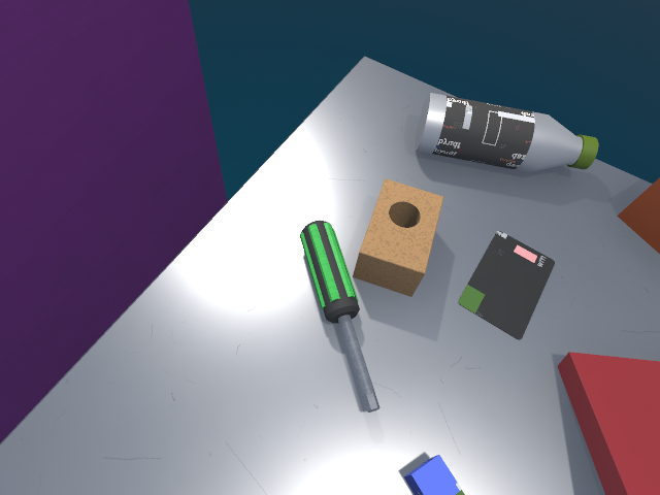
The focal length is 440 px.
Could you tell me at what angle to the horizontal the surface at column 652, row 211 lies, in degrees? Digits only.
90

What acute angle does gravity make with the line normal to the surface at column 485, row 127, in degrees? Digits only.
37

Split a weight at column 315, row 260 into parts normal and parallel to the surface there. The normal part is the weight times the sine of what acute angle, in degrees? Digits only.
37

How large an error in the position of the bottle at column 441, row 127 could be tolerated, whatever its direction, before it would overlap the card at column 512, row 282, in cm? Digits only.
6.5

